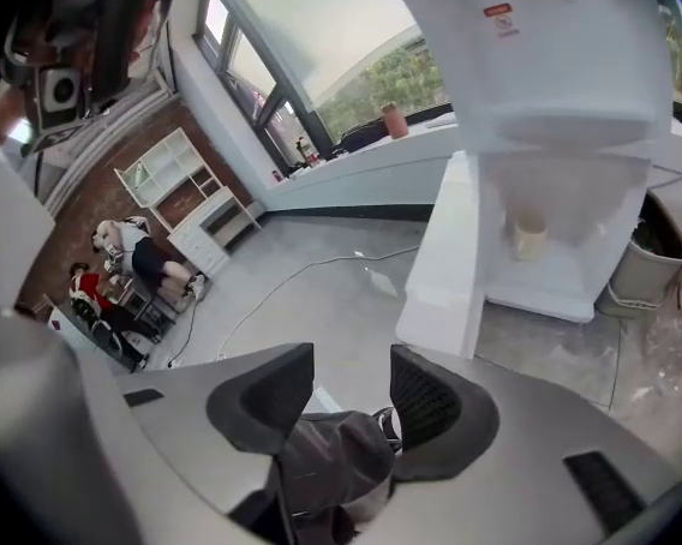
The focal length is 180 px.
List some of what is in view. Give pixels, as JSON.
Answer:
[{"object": "door", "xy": [447, 250]}, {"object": "small cup", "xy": [526, 237]}]

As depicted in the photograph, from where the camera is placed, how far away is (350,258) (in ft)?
2.924

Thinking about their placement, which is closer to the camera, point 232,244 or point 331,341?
point 331,341

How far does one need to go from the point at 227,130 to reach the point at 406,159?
208.7cm

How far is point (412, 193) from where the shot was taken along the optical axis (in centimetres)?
70.1

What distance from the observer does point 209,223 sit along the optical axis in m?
2.532

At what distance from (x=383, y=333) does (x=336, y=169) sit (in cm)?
85.2

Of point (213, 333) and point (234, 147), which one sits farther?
point (234, 147)

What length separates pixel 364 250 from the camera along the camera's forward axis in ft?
2.874

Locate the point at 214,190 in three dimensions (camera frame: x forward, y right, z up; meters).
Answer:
(2.371, -1.996, 1.244)

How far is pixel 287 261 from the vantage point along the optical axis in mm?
1261

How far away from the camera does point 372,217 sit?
3.375 feet

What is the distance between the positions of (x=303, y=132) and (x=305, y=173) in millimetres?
613

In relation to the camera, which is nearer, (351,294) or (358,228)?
(351,294)

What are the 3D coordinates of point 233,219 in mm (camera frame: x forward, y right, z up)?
(2750, -1814, 870)

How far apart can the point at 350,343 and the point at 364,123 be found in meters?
1.238

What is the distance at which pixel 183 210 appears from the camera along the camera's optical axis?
222.4 centimetres

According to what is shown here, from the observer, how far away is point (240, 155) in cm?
175.6
